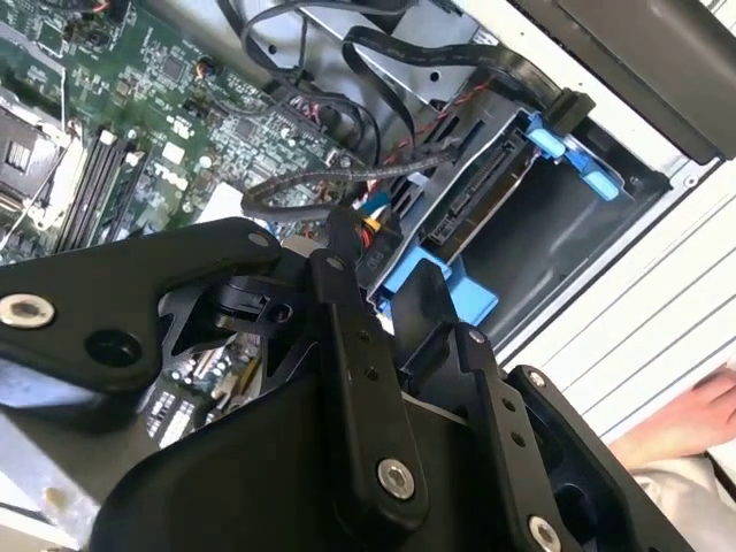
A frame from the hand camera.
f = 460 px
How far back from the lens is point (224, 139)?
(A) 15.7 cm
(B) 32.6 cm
B
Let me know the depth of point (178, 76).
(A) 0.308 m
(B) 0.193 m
A
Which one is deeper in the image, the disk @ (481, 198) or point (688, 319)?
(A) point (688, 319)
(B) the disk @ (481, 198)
A
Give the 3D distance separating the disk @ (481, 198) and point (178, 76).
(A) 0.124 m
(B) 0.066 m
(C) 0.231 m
C
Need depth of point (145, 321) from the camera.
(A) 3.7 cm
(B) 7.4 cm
B
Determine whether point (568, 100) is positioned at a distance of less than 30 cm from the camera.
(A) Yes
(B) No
A
